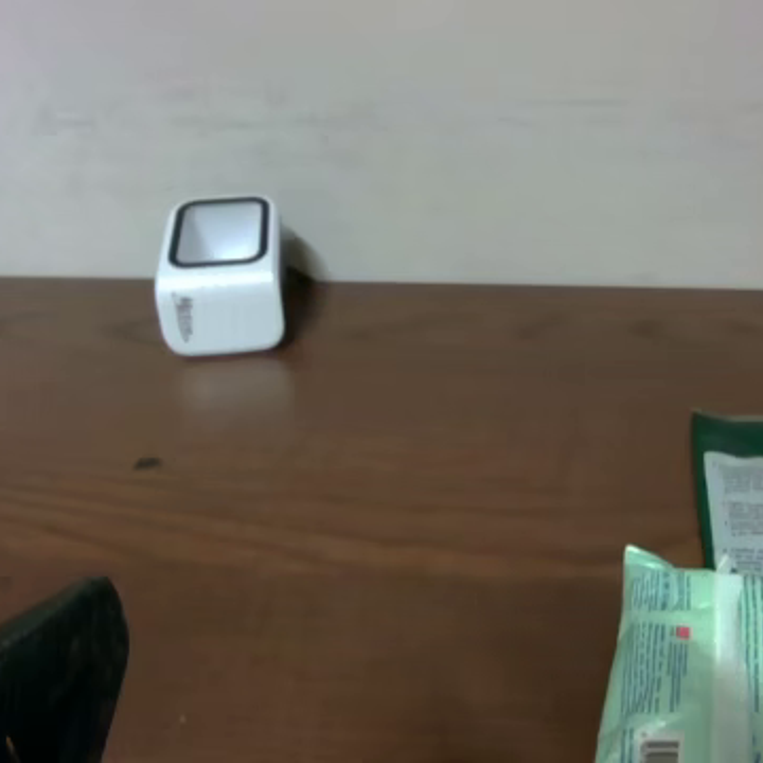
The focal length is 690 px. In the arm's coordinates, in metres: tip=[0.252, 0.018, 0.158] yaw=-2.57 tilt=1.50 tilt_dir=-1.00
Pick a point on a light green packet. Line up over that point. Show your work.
Light green packet: pixel (721, 698)
Where the gripper would land: below the picture
Offset right in the picture ~ 0.087 m
Offset up in the picture ~ 0.089 m
Picture right, in the arm's axes = (cos(yaw), sin(yaw)) = (cos(-2.57), sin(-2.57)) = (-0.841, -0.541)
Picture up, in the arm's axes = (-sin(yaw), cos(yaw)) = (0.541, -0.841)
Move = offset right * picture right + offset up * picture up = 0.087 * (-0.841, -0.541) + 0.089 * (0.541, -0.841) = (-0.025, -0.122) m
Target = tip + move = (0.252, 0.018) + (-0.025, -0.122) = (0.227, -0.104) m
Distance to move = sqrt((-0.025)**2 + (-0.122)**2) = 0.125 m
Already lined up (within 0.02 m)? 0.125 >= 0.02, so no
